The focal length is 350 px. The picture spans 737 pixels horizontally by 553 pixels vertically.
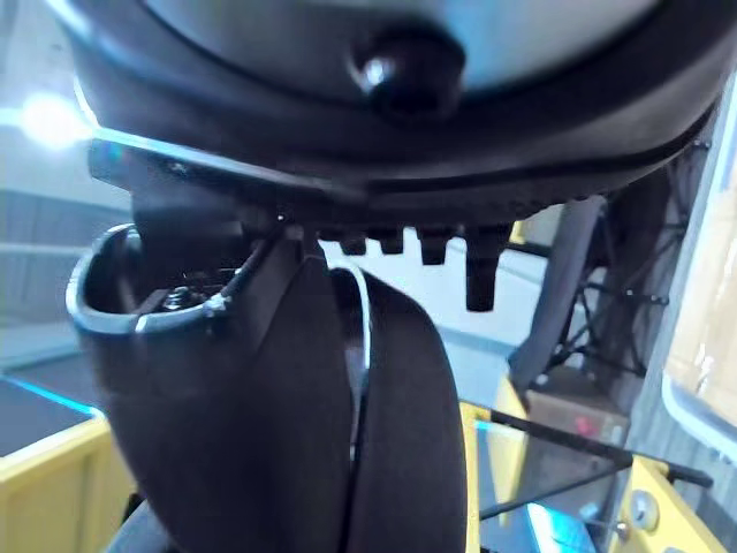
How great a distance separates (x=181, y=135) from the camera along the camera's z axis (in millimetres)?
58

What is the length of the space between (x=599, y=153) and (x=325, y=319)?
0.062 meters

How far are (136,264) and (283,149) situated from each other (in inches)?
1.59

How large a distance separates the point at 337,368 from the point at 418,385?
2.2 centimetres

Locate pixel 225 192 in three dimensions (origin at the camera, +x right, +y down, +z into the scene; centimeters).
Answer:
(-2.9, -1.7, 6.8)

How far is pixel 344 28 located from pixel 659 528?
1017 mm

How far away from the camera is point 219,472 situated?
0.216 ft

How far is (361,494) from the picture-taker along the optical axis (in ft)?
0.239

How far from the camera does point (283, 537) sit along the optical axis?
0.068 m

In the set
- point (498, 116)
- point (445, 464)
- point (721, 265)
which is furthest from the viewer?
point (721, 265)

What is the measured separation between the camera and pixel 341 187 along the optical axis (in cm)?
6.6

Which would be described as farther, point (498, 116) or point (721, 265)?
point (721, 265)

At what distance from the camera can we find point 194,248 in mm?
70

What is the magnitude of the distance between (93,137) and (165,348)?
0.042 metres

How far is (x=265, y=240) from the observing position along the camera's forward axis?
7.2cm

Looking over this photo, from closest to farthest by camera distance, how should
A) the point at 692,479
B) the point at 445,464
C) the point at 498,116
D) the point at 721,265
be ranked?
the point at 498,116, the point at 445,464, the point at 721,265, the point at 692,479

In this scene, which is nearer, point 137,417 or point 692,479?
point 137,417

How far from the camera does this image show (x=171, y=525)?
0.071 metres

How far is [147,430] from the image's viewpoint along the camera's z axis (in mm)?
65

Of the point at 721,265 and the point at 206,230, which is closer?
the point at 206,230

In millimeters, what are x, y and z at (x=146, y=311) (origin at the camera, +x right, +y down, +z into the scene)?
(-41, 5, 63)

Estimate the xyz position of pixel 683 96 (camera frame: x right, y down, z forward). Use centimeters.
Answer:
(5.0, -3.0, 5.6)

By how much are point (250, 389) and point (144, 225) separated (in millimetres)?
39
